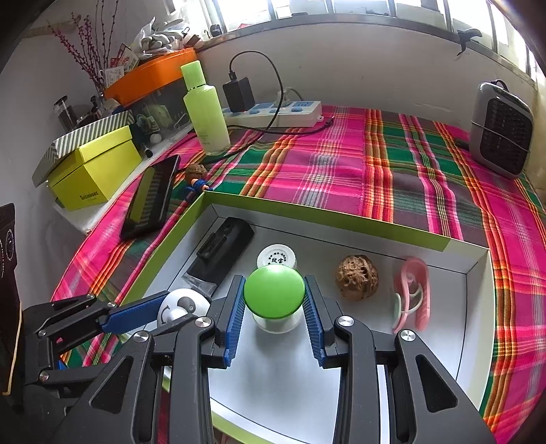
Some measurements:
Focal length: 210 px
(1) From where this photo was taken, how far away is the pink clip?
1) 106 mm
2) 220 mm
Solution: 1
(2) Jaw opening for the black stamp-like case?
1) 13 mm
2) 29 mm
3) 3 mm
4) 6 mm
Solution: 2
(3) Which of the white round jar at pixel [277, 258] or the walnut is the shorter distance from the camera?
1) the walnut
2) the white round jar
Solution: 1
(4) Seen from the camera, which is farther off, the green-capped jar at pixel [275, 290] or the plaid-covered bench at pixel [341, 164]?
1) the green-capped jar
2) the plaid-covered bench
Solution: 2
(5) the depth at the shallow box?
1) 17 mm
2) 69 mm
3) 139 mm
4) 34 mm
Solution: 3
